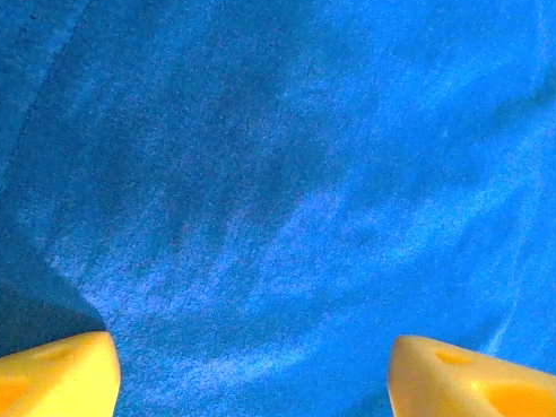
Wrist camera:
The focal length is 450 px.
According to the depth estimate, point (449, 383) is 0.072 metres from the camera.
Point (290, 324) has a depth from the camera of 0.125 metres.
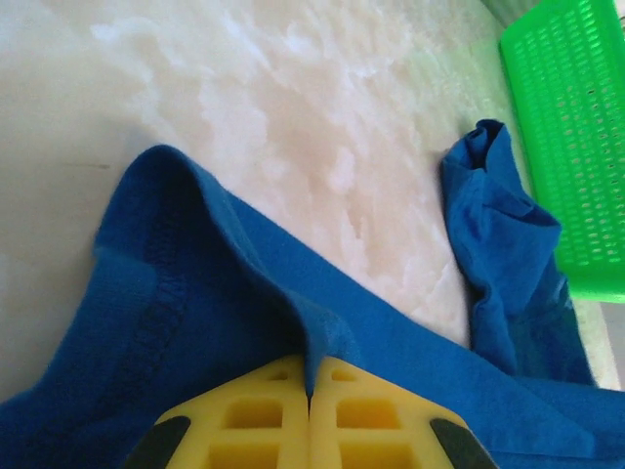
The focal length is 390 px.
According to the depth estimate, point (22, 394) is 0.074 metres from the camera.
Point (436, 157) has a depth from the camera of 0.243 metres.
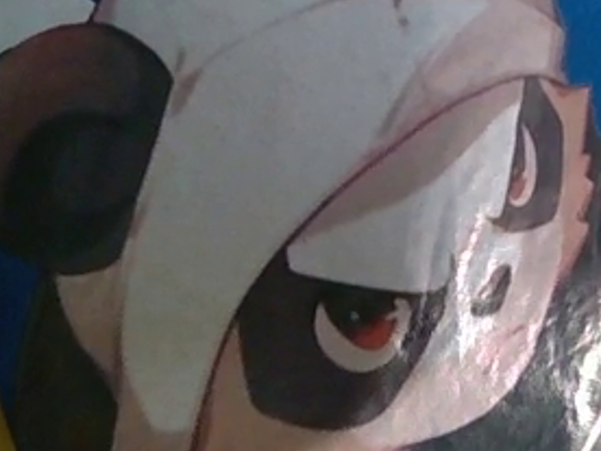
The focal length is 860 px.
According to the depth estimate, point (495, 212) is 0.110 metres from the camera.
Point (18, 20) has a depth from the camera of 0.087 metres.
